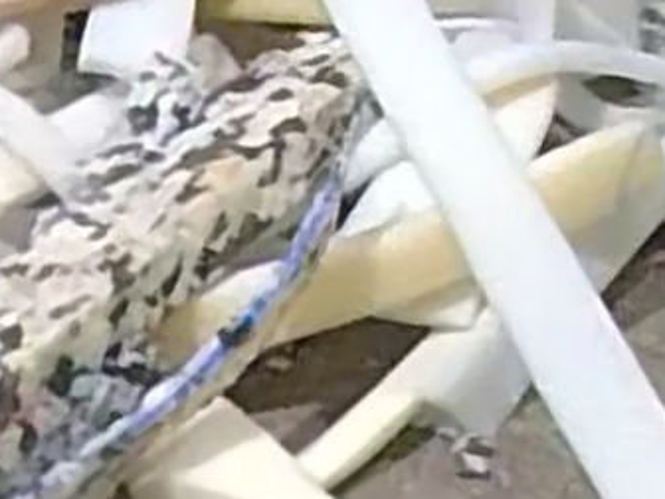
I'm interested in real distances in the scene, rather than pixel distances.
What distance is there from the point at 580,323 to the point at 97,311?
0.671ft

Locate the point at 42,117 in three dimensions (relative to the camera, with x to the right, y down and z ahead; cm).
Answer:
(-13.9, -6.4, 72.6)

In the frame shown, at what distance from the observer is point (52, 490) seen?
1.927ft

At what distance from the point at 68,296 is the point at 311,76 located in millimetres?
193

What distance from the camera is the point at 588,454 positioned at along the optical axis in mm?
619

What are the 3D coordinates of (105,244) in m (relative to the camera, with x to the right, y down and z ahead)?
(-0.096, -0.003, 0.644)

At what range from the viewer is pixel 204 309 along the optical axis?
25.62 inches

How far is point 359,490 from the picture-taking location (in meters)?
0.63

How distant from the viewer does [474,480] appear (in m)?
0.64

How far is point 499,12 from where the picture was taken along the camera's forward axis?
0.79 meters

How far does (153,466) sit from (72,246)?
0.348 feet

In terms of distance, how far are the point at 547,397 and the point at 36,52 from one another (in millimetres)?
328

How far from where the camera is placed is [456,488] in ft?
2.09

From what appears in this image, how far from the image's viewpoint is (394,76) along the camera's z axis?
0.78 meters

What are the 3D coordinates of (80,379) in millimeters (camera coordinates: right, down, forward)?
(-100, 52, 609)

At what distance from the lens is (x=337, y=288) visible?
66.8 cm
